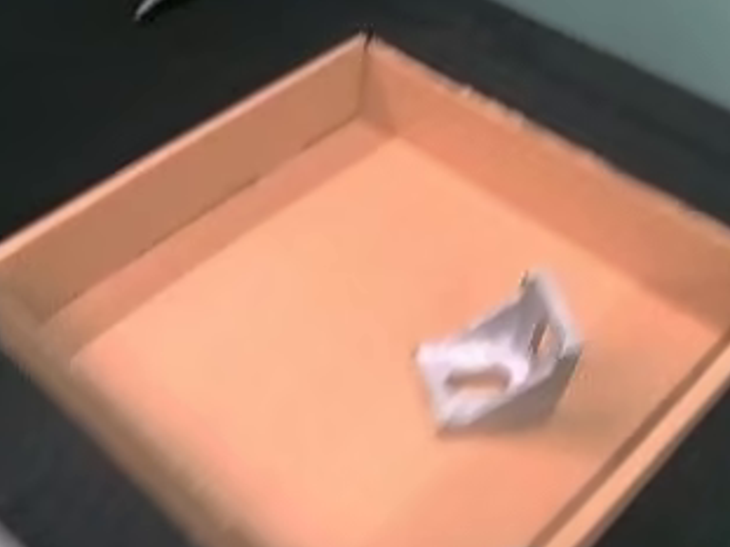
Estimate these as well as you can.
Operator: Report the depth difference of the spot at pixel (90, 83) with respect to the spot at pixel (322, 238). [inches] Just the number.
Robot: 2.4
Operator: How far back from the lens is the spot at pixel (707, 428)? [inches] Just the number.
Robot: 13.3
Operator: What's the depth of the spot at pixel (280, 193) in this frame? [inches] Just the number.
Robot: 15.5
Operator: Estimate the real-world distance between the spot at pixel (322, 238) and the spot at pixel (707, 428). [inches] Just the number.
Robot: 6.1
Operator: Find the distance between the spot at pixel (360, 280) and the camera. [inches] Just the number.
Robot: 14.3
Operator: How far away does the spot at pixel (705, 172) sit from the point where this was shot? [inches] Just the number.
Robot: 17.0
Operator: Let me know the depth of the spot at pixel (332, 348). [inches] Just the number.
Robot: 13.3
